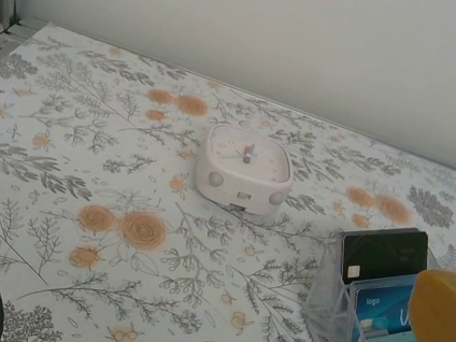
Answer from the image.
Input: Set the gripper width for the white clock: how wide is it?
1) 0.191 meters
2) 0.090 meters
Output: 2
